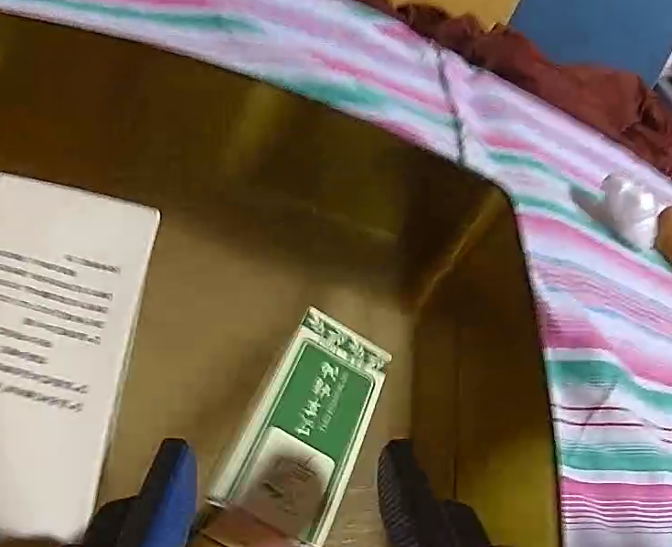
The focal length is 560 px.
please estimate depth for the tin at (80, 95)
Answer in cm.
21.7 cm
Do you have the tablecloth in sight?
yes
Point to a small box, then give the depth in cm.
(308, 424), 14.7 cm
